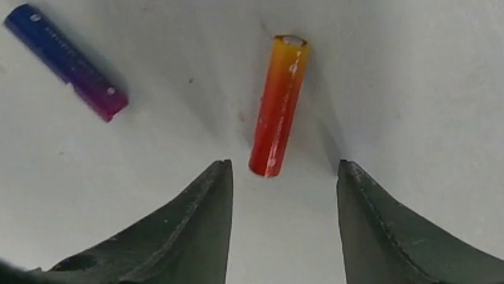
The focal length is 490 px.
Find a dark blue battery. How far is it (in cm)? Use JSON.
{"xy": [30, 27], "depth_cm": 14.7}
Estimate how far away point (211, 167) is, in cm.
14.1
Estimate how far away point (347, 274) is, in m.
0.13
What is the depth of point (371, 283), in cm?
9.2
